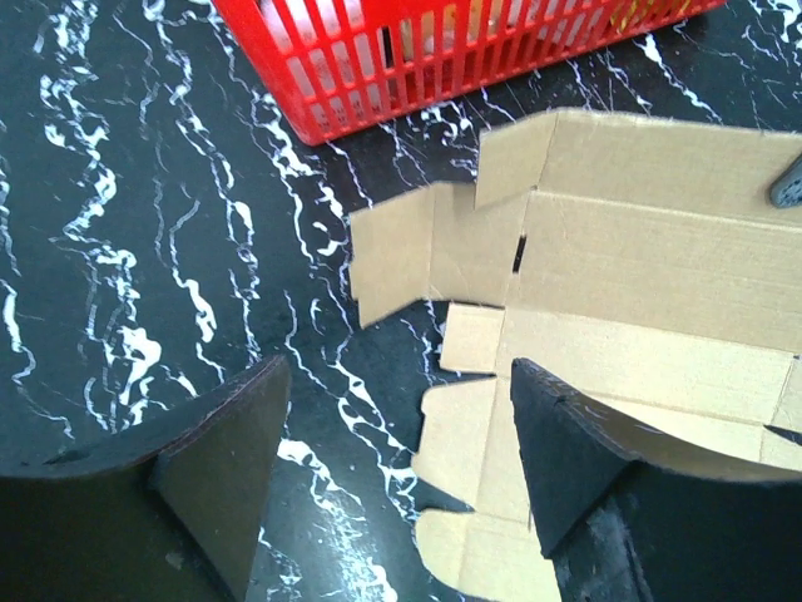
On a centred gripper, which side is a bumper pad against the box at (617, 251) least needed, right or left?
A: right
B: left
B
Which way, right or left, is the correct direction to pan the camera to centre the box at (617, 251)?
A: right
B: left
A
